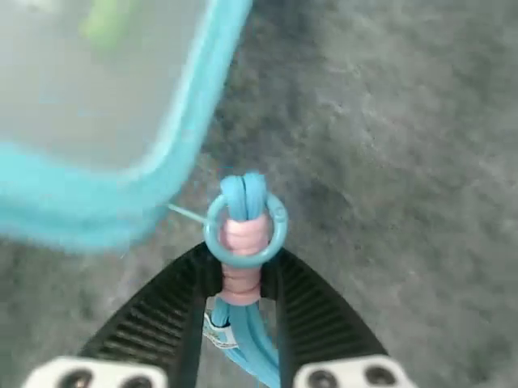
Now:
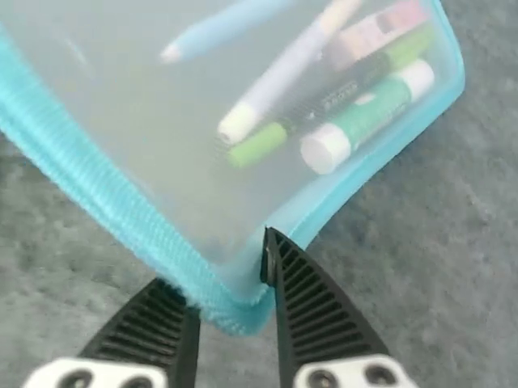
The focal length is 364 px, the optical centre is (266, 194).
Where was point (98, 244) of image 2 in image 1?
hidden
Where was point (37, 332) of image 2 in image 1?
hidden
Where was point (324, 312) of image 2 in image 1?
on the gripper
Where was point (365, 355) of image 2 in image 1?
on the gripper
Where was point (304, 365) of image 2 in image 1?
on the gripper
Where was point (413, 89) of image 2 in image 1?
out of view
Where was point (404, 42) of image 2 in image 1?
out of view
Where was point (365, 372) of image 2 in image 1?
on the gripper
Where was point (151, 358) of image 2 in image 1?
on the gripper
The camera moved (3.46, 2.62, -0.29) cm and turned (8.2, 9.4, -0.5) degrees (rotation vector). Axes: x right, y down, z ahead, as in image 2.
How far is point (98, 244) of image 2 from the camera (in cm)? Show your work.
In image 1: hidden, so can't triangulate
Depth by eye ≈ 16.7 cm
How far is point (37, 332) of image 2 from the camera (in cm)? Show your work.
In image 1: hidden, so can't triangulate
Depth by eye ≈ 16.0 cm
